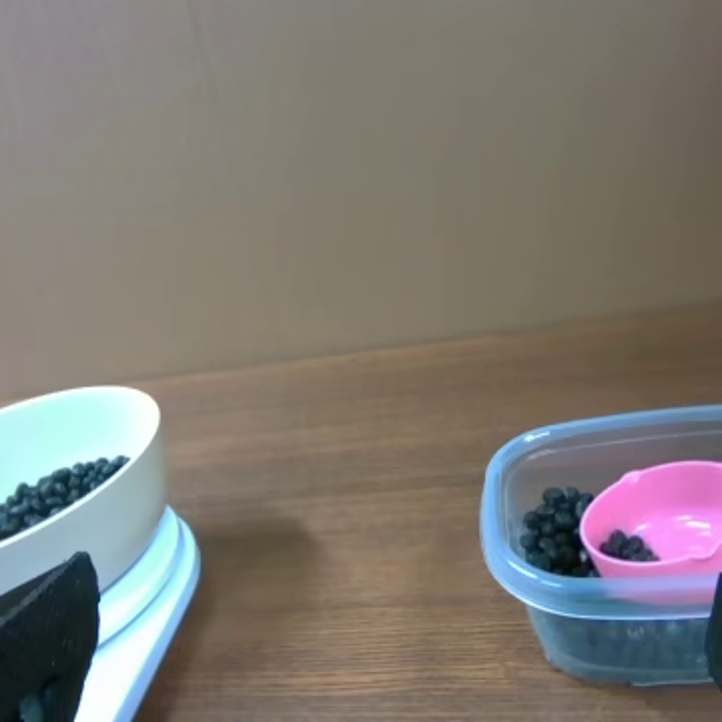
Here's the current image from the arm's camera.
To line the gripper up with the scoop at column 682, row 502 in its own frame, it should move 0.118 m right and 0.106 m down.
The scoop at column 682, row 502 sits 0.288 m from the camera.
